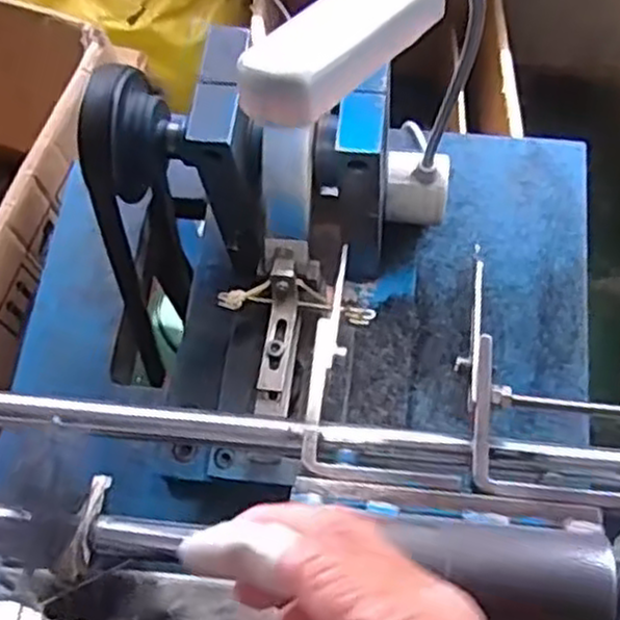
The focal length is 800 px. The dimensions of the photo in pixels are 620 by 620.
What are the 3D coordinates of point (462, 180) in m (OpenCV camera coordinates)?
(0.095, -0.081, 0.492)

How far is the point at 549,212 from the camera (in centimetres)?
48.3

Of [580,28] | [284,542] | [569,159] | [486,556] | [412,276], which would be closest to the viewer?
[284,542]

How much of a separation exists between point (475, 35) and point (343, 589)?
0.754 ft

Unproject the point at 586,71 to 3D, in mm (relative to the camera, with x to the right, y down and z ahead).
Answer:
(425, -368, 1204)

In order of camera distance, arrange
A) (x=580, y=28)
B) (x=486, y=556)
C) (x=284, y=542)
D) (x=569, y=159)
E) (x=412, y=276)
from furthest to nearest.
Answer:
(x=580, y=28) > (x=569, y=159) > (x=412, y=276) > (x=486, y=556) > (x=284, y=542)

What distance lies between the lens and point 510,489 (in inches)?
12.17

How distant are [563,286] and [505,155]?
0.310 feet

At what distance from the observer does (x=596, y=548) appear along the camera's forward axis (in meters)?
0.29

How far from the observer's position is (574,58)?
1202 mm

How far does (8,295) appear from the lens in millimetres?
564

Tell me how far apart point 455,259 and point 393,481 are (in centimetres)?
19.5

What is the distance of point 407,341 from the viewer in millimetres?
438

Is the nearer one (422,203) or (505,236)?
(422,203)

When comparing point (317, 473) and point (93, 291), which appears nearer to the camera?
point (317, 473)

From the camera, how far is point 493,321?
1.495 ft

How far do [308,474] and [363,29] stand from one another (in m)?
0.17

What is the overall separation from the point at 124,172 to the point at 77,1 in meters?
0.78

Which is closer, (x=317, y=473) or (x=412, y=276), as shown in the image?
(x=317, y=473)

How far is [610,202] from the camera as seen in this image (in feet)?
3.94

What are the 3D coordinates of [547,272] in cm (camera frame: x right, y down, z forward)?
(14.1, -2.3, 46.6)

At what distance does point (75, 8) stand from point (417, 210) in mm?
806

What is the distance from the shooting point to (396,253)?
1.486 feet
